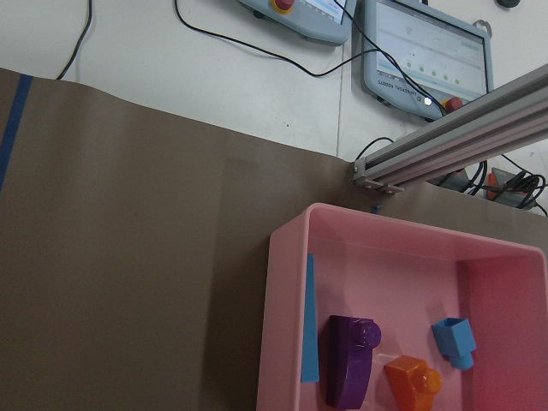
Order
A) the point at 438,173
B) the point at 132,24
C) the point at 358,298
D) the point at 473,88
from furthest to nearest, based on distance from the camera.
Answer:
1. the point at 473,88
2. the point at 132,24
3. the point at 358,298
4. the point at 438,173

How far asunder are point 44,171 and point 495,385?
570mm

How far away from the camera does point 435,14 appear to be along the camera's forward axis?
74.7cm

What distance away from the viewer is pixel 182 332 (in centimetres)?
38.7

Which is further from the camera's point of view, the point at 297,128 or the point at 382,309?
the point at 297,128

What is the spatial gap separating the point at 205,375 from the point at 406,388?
9.05 inches

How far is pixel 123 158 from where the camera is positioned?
401 mm

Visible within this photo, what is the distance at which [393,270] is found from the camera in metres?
0.505

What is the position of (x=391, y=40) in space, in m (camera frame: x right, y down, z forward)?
(0.205, -0.293, 0.697)

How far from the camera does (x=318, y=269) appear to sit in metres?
0.461

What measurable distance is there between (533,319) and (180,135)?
46.1 centimetres

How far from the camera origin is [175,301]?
0.390 m

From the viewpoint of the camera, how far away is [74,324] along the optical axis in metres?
0.352

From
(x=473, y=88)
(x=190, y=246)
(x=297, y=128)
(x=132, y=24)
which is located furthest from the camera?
(x=473, y=88)

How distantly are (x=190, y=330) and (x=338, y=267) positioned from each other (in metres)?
0.185

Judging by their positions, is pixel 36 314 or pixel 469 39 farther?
pixel 469 39

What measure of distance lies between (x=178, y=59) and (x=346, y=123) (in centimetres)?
28.2

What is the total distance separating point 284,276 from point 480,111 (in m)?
0.228

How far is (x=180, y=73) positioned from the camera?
560 mm

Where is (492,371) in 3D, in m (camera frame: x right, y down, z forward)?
(0.278, 0.208, 0.505)

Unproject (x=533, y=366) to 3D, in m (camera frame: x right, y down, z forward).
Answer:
(0.301, 0.186, 0.461)

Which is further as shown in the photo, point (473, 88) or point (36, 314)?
point (473, 88)

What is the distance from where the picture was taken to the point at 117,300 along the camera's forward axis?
37.0cm
